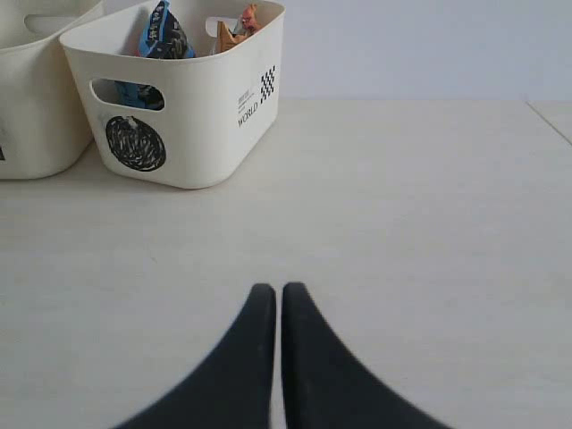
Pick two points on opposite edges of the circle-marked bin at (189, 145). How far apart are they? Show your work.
True size ~ 23.2 cm
Opposite edges: (80, 94), (278, 94)
Apparent size = 278 - 80 = 198 px
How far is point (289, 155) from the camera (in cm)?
52.9
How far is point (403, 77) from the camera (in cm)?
64.3
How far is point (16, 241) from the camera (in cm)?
40.2
